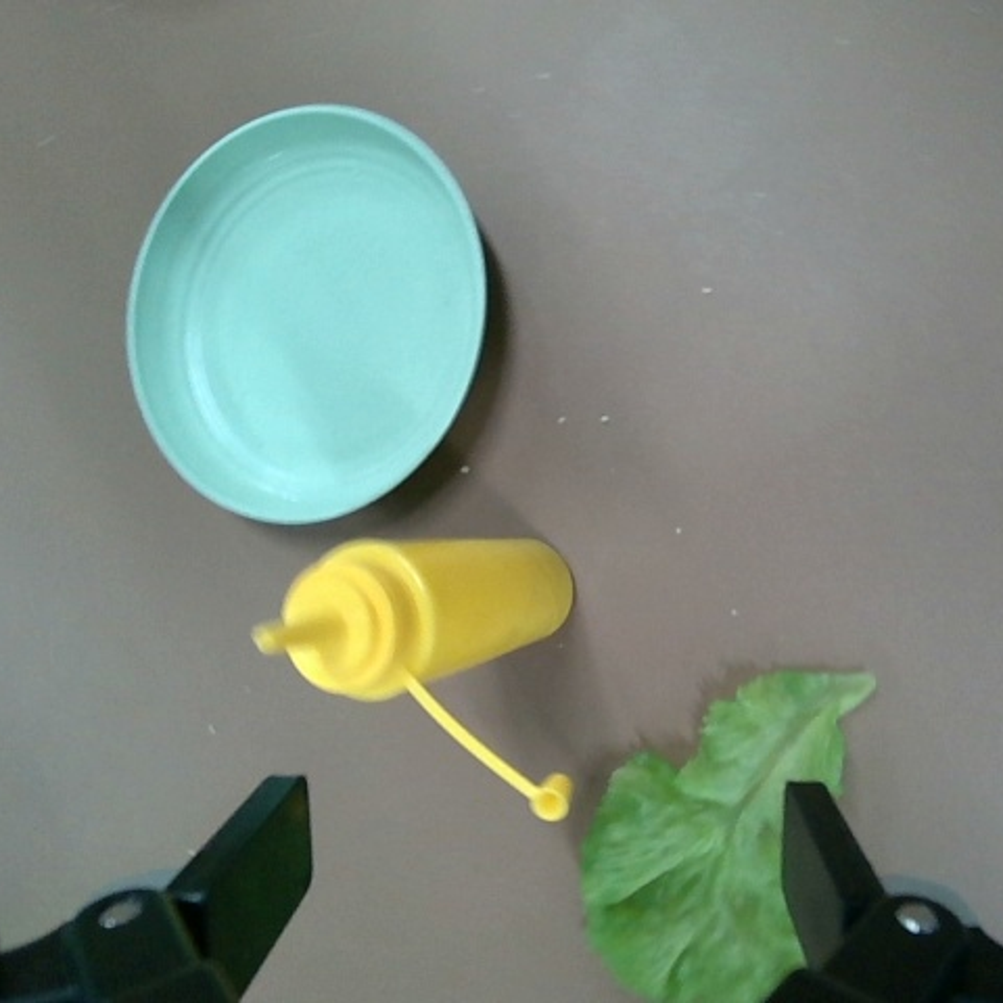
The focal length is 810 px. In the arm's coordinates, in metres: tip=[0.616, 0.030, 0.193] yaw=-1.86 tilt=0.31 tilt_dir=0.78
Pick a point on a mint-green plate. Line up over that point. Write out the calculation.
Mint-green plate: at (306, 297)
Going straight down, the gripper lands at: (702, 654)
Offset right in the picture ≈ -0.196 m
Offset up in the picture ≈ 0.173 m
Picture right, in the arm's axes = (cos(yaw), sin(yaw)) = (cos(-1.86), sin(-1.86)) = (-0.285, -0.958)
Picture up, in the arm's axes = (-sin(yaw), cos(yaw)) = (0.958, -0.285)
Move = offset right · picture right + offset up · picture up = -0.196 · (-0.285, -0.958) + 0.173 · (0.958, -0.285) = (0.222, 0.138) m
New position = tip + move = (0.616, 0.030) + (0.222, 0.138) = (0.838, 0.168) m
Length of the move = √(0.222² + 0.138²) = 0.261 m
Lined up before the move (within 0.02 m)? 0.261 ≥ 0.02, so no
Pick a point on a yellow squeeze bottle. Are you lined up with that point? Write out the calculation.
Yellow squeeze bottle: at (381, 617)
Going straight down, the gripper lands at: (702, 654)
Offset right in the picture ≈ -0.069 m
Offset up in the picture ≈ 0.031 m
Picture right, in the arm's axes = (cos(yaw), sin(yaw)) = (cos(-1.86), sin(-1.86)) = (-0.285, -0.958)
Picture up, in the arm's axes = (-sin(yaw), cos(yaw)) = (0.958, -0.285)
Move = offset right · picture right + offset up · picture up = -0.069 · (-0.285, -0.958) + 0.031 · (0.958, -0.285) = (0.049, 0.057) m
New position = tip + move = (0.616, 0.030) + (0.049, 0.057) = (0.665, 0.087) m
Length of the move = √(0.049² + 0.057²) = 0.075 m
Lined up (within 0.02 m)? 0.075 ≥ 0.02, so no
